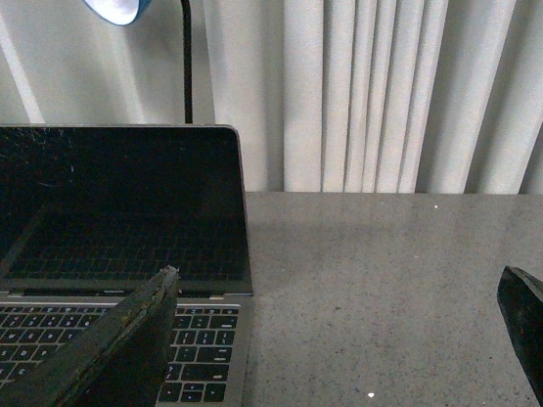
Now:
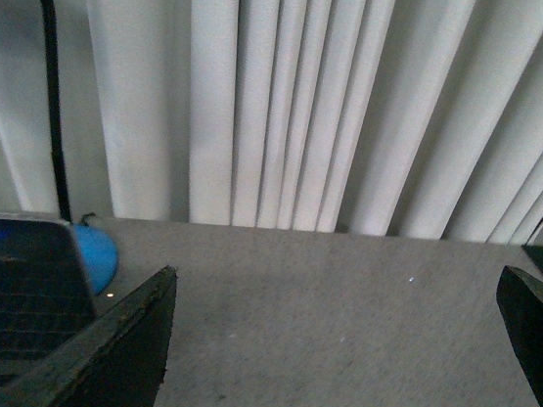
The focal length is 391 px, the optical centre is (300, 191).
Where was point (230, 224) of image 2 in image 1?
[321, 188]
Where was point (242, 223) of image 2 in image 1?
[332, 185]
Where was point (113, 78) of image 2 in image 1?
[226, 66]
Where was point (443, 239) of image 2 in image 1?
[522, 191]
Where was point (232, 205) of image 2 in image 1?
[322, 172]
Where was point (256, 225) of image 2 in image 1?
[344, 185]
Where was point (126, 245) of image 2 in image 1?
hidden
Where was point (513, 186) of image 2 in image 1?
out of view
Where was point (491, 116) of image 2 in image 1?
out of view
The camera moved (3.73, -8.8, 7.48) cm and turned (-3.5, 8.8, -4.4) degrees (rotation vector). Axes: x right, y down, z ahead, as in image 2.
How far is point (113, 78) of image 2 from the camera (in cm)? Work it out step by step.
In image 1: (226, 66)
Lens distortion: small
With the camera's turn undone = (226, 66) rotated by (3.5, -8.8, 4.4) degrees = (171, 25)
Parallax in x = 171 - 113 = 58 px
Pixels from centre = 171 - 300 = -129 px
Depth = (focal length · move right - pixels from centre · move ahead) / parallax = (391 · 3.73 - (-129) · 7.48) / 58 = (1458.43 - (-964.92)) / 58 = 2423.35 / 58 = 41.8 cm
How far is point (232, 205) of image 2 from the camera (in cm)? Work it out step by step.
In image 1: (322, 172)
Lens distortion: small
With the camera's turn undone = (322, 172) rotated by (3.5, -8.8, 4.4) degrees = (264, 147)
Parallax in y = 147 - 205 = -58 px
Pixels from centre = 147 - 191 = -44 px
Depth = (focal length · move down - pixels from centre · move ahead) / parallax = (391 · (-8.8) - (-44) · 7.48) / (-58) = (-3440.8 - (-329.12)) / (-58) = -3111.68 / (-58) = 53.6 cm
